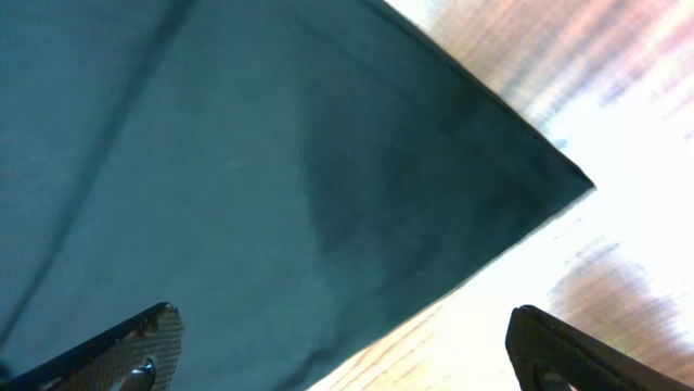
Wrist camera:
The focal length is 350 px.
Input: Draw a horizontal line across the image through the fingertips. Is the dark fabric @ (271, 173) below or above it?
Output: Above.
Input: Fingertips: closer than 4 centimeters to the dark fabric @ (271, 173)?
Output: No.
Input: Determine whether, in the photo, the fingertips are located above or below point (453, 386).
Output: Above.
